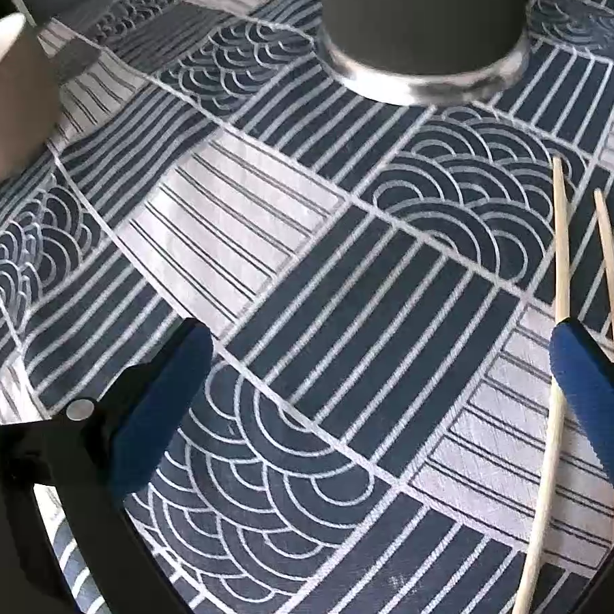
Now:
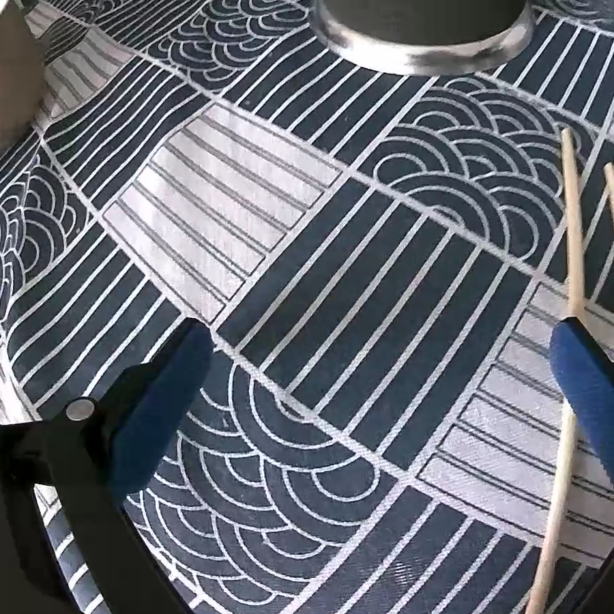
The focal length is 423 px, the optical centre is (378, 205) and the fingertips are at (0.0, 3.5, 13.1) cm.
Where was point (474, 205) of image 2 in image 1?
[467, 231]
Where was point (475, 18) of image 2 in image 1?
[473, 47]
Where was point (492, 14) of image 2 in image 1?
[489, 42]
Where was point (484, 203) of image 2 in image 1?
[477, 229]
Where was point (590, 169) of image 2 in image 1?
[580, 195]
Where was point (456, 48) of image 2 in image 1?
[454, 78]
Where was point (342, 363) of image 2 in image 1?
[341, 377]
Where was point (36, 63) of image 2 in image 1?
[50, 83]
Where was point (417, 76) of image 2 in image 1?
[417, 106]
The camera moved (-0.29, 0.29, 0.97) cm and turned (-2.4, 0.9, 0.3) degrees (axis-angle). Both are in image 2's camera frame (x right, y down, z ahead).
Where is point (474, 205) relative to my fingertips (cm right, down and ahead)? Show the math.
Same point in image 1: (467, 231)
Lens distortion: small
Corrected for the turn = (467, 231) rotated by (2.4, -0.9, -0.3) degrees = (460, 213)
Shift in x = 460 − 474 = -14 px
Pixels from centre = 460 − 378 = 82 px
Depth = (focal length × move right − pixels from centre × move ahead) / shift = (423 × (-0.29) − 82 × 0.97) / (-14) = (-122.67 − 79.54) / (-14) = -202.21 / (-14) = 14.4 cm
Right of the camera = (x − centre x) × depth / focal length = (474 − 378) × 14.4 / 423 = 3.3 cm
Down from the camera = (y − centre y) × depth / focal length = (205 − 205) × 14.4 / 423 = 0.0 cm
From the fingertips = (right, down, depth) − fingertips = (3.3, 0.0, 14.4) − (0.0, 3.5, 13.1) = (3.3, -3.5, 1.3) cm
Between the fingers? no
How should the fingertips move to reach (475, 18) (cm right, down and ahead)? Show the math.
Same point in image 1: (473, 47)
Lens distortion: too large to triangulate
Depth ≈ 16.5 cm
Right of the camera ≈ 4.2 cm
Down from the camera ≈ -8.0 cm
From the fingertips = (right, down, depth) − fingertips = (4.2, -8.0, 16.5) − (0.0, 3.5, 13.1) = (4.2, -11.5, 3.4) cm
Between the fingers? no
